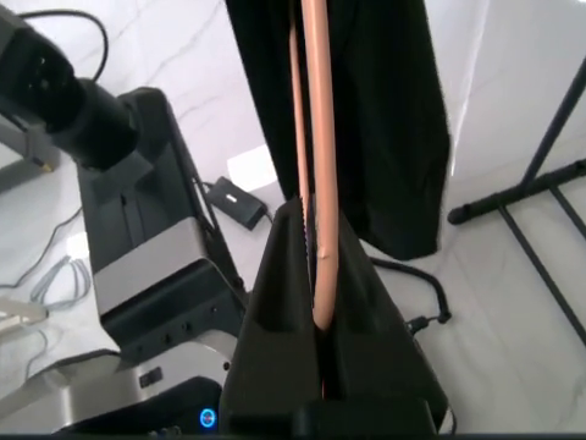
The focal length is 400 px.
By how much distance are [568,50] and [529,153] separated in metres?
0.373

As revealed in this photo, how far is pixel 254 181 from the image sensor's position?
4.505ft

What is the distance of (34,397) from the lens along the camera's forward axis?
37.1cm

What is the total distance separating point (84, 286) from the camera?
137.2 cm

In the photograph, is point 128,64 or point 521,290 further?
point 128,64

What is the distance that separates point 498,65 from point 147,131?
4.065 feet

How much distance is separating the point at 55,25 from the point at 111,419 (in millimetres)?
2439

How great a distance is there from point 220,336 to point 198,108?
4.524 feet

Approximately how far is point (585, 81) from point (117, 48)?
6.450 ft

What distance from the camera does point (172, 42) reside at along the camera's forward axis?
1797mm

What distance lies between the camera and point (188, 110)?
161.2 centimetres

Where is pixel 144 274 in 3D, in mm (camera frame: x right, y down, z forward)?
(-158, 58, 411)

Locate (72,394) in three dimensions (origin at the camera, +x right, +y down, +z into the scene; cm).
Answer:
(-20.7, 16.4, 35.7)

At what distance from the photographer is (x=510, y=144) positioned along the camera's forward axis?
3.915 ft

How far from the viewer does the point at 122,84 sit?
1.830 m

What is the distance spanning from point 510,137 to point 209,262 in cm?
113.0

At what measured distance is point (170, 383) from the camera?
37.3 cm

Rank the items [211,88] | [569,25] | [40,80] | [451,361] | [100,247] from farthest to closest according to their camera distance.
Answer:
[211,88] > [569,25] > [451,361] > [100,247] > [40,80]

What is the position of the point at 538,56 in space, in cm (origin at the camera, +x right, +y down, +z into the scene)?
(77.5, -51.4, 126.3)

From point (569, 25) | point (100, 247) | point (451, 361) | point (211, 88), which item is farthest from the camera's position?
point (211, 88)

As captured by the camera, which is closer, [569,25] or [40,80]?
[40,80]

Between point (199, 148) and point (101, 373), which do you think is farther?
point (199, 148)

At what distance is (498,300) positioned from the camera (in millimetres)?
1054
